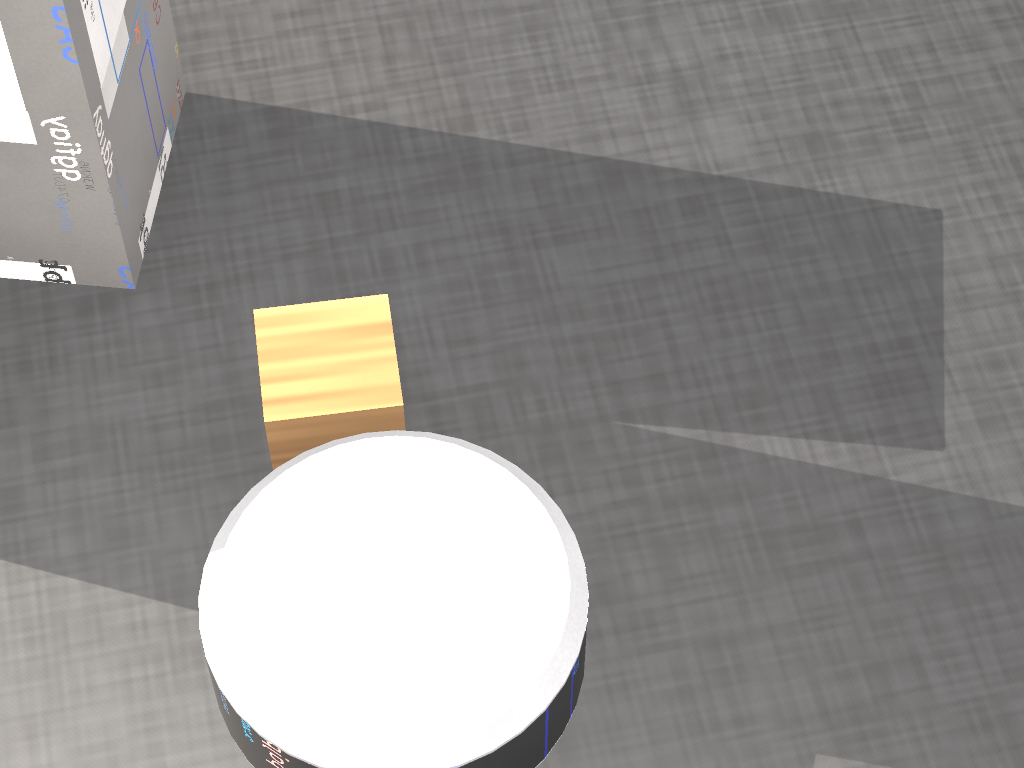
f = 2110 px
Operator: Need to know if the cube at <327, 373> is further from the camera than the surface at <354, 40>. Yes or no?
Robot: No.
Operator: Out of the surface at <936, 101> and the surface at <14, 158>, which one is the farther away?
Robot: The surface at <936, 101>.
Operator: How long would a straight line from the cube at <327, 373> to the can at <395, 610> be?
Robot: 6.6 cm.
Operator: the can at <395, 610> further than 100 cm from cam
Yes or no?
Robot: No.
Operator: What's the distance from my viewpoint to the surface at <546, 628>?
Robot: 45.1 cm.
